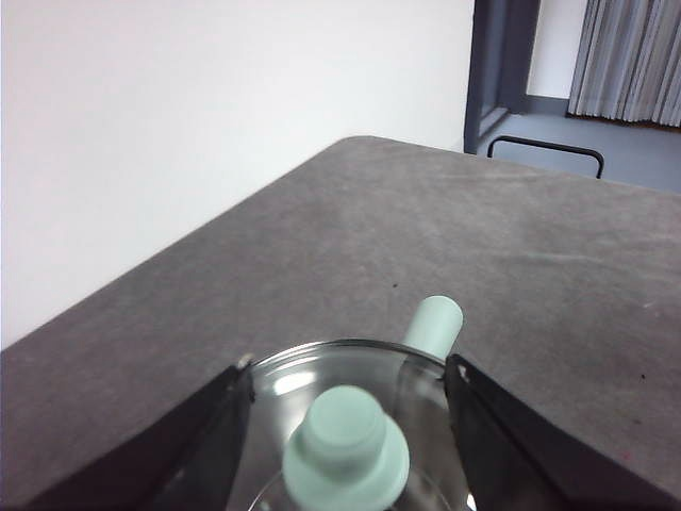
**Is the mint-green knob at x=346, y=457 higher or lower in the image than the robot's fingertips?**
lower

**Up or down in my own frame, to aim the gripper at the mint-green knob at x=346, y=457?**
down

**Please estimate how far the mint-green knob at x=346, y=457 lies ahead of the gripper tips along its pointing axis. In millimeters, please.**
31 millimeters

